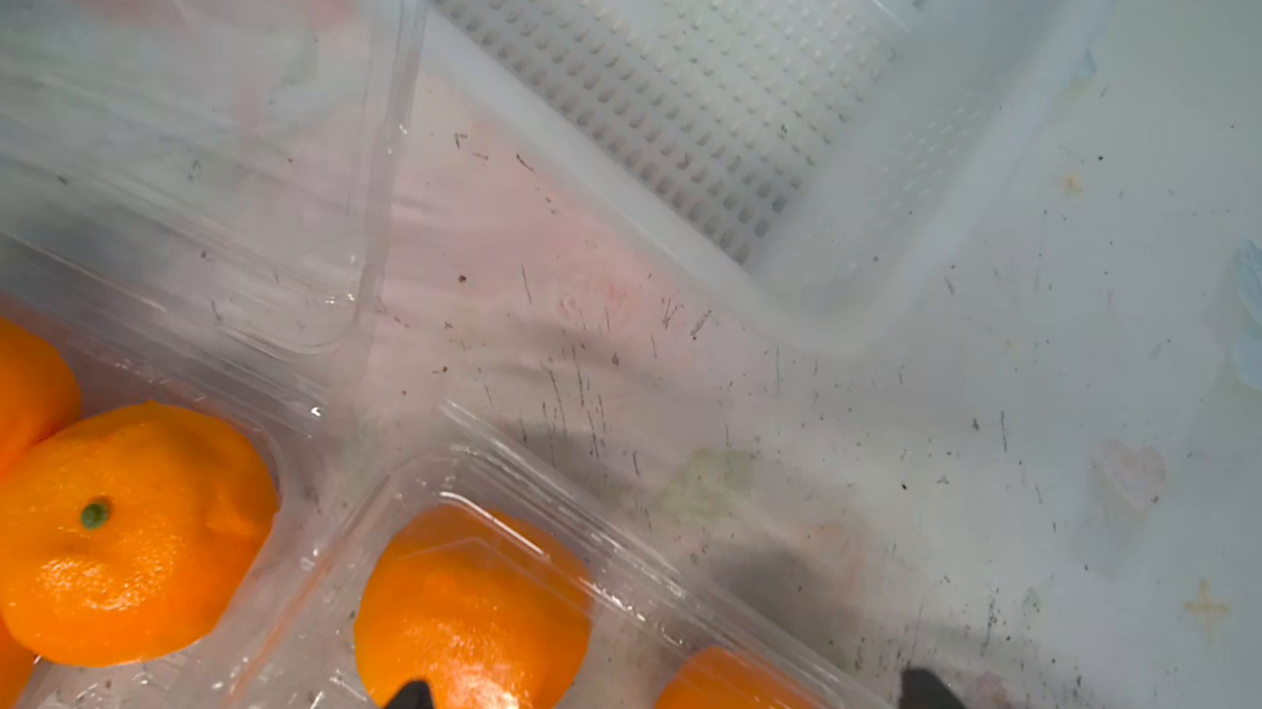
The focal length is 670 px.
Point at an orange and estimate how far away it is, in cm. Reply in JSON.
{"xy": [134, 510], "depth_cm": 20.4}
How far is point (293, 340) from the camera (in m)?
0.278
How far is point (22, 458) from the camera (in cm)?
20.4
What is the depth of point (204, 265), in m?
0.279
